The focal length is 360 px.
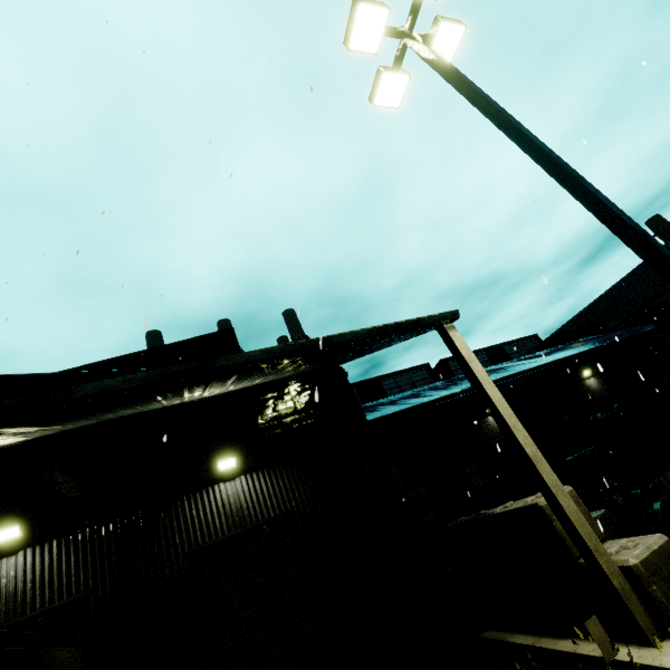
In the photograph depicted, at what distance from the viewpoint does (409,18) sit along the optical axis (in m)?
6.68

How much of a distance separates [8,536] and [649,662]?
12097 millimetres

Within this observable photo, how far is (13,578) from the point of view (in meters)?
7.80

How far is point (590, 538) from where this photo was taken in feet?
17.7

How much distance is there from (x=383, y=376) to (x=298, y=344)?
1928 cm

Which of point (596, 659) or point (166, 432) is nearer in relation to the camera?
point (596, 659)

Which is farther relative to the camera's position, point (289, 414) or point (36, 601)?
point (289, 414)

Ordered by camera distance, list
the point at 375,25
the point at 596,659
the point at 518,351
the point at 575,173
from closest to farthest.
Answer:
1. the point at 575,173
2. the point at 596,659
3. the point at 375,25
4. the point at 518,351

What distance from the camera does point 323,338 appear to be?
6123 mm

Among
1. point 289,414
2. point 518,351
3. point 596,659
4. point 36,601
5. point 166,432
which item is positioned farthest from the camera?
point 518,351

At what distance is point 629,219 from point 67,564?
12.4 metres

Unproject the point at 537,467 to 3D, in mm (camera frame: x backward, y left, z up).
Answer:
(-5899, -3344, -2210)

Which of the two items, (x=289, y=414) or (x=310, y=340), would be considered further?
(x=289, y=414)

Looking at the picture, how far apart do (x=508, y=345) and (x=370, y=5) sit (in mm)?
27975

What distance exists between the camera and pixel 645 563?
510 centimetres

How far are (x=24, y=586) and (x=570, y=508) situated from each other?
36.8 feet

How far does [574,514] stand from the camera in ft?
18.3

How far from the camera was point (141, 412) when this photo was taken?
964 centimetres

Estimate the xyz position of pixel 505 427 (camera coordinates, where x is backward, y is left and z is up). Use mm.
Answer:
(-6337, -3013, -1657)

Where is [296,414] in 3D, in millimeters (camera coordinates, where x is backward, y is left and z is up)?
(-11758, 1291, -2684)

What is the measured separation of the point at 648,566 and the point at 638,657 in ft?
3.72

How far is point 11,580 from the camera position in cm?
778

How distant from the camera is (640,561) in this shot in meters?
5.09
